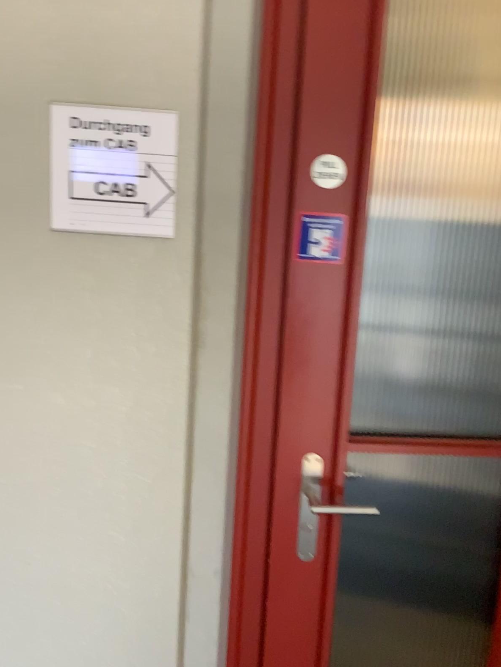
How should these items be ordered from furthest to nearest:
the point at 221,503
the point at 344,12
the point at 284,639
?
1. the point at 284,639
2. the point at 221,503
3. the point at 344,12

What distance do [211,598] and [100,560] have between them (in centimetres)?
23

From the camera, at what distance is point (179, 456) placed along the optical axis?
1.28 metres

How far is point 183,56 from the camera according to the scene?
1150mm

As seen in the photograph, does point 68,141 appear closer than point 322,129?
Yes

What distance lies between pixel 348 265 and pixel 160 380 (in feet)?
1.35

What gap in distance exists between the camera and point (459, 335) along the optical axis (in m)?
3.97

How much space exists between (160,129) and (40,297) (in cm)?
36

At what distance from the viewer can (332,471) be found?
138cm

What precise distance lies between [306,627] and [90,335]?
0.78 meters

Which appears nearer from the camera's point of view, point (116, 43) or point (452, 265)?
point (116, 43)

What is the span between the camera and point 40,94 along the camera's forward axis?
1.15m

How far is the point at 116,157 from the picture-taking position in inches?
45.9

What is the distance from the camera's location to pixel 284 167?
1259 millimetres

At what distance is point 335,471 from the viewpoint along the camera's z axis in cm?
138

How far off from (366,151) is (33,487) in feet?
2.91

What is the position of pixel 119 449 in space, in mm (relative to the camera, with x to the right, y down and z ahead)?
(-248, 220, 1283)

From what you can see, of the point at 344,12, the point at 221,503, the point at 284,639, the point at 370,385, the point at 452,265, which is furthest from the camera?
the point at 452,265

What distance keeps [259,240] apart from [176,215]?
0.58 feet

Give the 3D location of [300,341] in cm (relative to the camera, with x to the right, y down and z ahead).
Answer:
(10, 2, 132)

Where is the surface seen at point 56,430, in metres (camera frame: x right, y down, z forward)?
(-0.36, 0.18, 1.26)

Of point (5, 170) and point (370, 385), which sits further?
point (370, 385)

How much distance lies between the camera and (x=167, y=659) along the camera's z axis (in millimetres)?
1373
